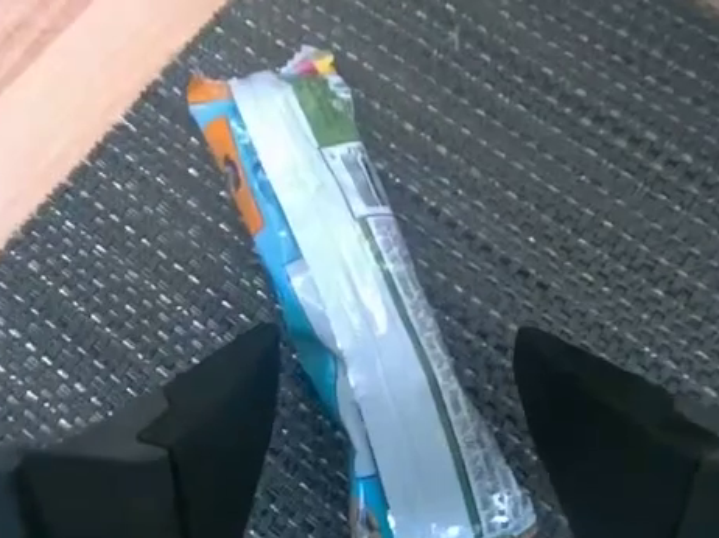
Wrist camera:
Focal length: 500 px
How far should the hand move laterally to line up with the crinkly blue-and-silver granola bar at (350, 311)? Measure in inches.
left: 0.4 in
